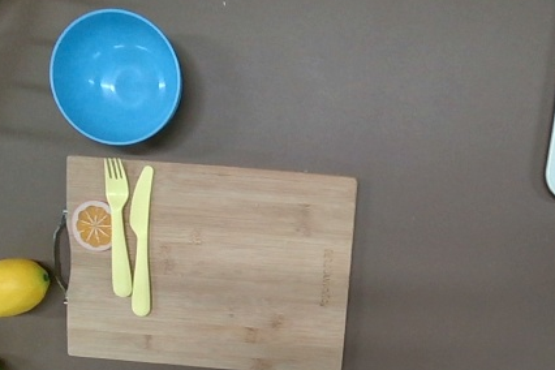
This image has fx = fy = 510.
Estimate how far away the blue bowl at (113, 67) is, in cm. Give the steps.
Physical size ≈ 13.6 cm
Edges: (115, 9), (115, 145)
Size in pixels = 145 − 9 = 136 px
Depth = focal length × physical size ÷ size in pixels = 510 × 13.6 ÷ 136 = 51.0 cm
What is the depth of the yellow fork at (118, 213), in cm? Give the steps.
Physical size ≈ 15.7 cm
Edges: (115, 157), (123, 295)
Size in pixels = √((123 − 115)² + (295 − 157)²) = 138 px
Depth = focal length × physical size ÷ size in pixels = 510 × 15.7 ÷ 138 = 58.0 cm
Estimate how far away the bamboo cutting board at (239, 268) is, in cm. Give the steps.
Physical size ≈ 32.1 cm
Edges: (72, 255), (348, 277)
Size in pixels = √((348 − 72)² + (277 − 255)²) = 277 px
Depth = focal length × physical size ÷ size in pixels = 510 × 32.1 ÷ 277 = 59.1 cm
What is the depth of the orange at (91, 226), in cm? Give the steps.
Physical size ≈ 5.5 cm
Edges: (91, 201), (91, 249)
Size in pixels = 249 − 201 = 48 px
Depth = focal length × physical size ÷ size in pixels = 510 × 5.5 ÷ 48 = 58.4 cm
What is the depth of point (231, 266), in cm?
58.2
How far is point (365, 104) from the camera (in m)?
0.57
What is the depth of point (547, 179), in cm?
57.4
